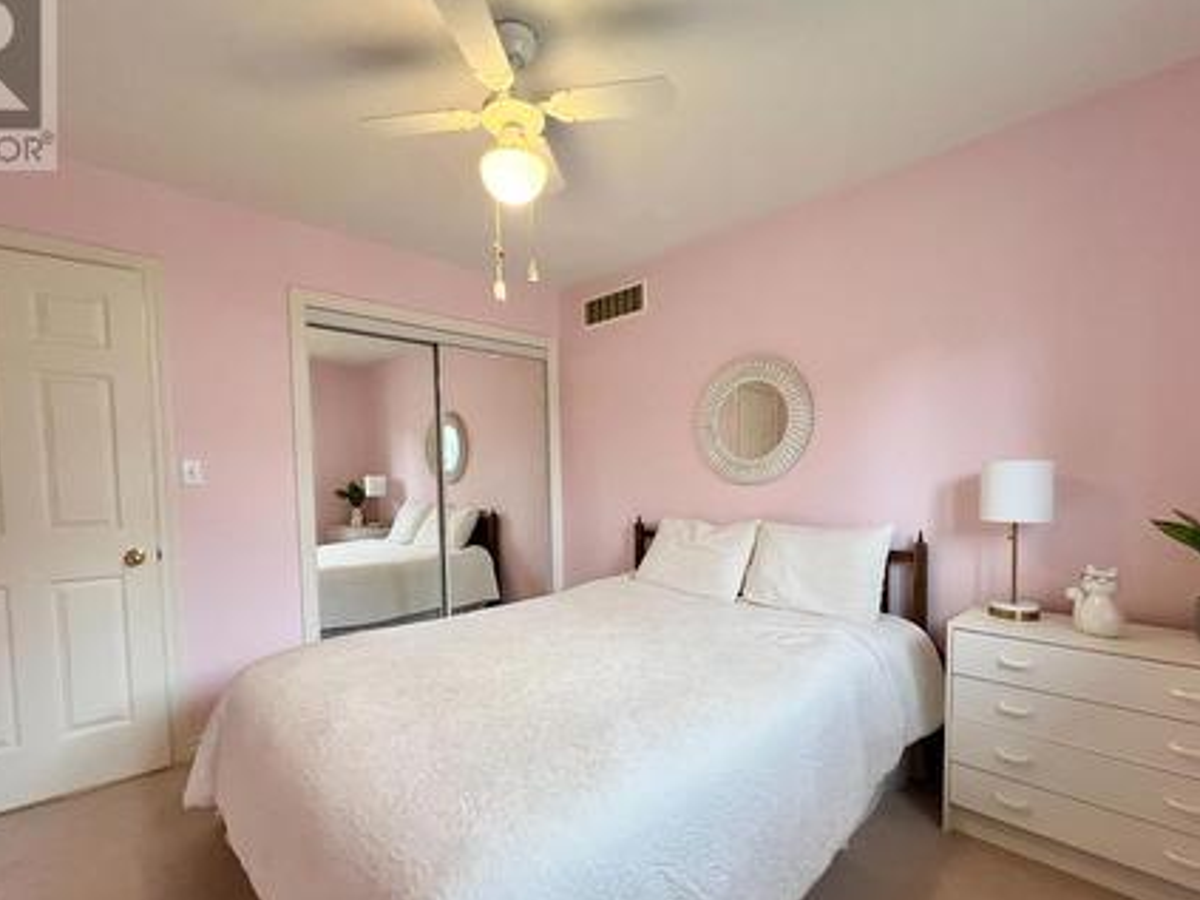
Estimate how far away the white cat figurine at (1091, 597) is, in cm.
178.3
